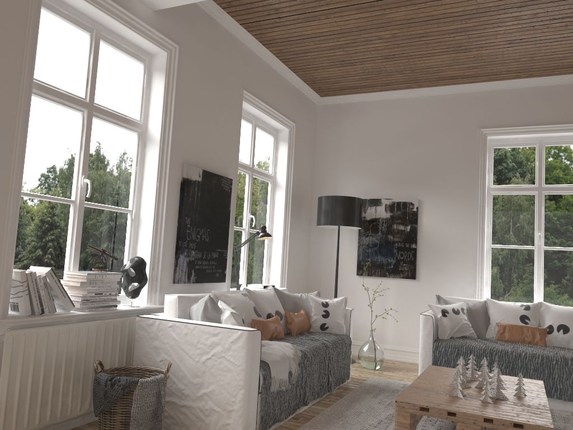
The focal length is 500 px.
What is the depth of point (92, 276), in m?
3.09
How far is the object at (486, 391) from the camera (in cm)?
285.2
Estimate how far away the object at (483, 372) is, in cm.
319.4
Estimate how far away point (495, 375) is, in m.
3.27
